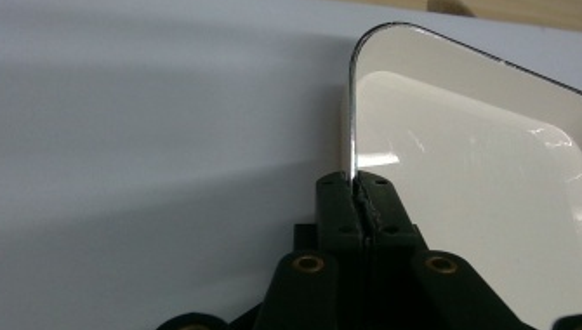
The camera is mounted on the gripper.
Compare the surface at [240, 285] with the surface at [398, 190]: which one is closer to the camera? Reply in plain English. The surface at [240, 285] is nearer.
Tell me how far into the scene the surface at [285, 98] sits, measured from the camera. In centimeters, please. Reply in plain English. The surface at [285, 98] sits about 13.9 centimetres away.
Compute the depth of the surface at [179, 129] in camera coordinates. In centimeters, please. Reply in plain English. Around 11.9 centimetres.
How much farther away does the surface at [91, 138] sit than the surface at [348, 278], in centimeters? Reply in plain English. It's 3.4 centimetres farther away.
Is the surface at [44, 28] less than 7 centimetres out from the lens? no
The surface at [44, 28] to the surface at [348, 278], how far, in centimeters? Reply in plain English. Approximately 11.0 centimetres.
Roughly how far is the surface at [398, 190] from the surface at [285, 98] in the actual scene, in centimeters? Reply in plain English. Close to 5.3 centimetres.
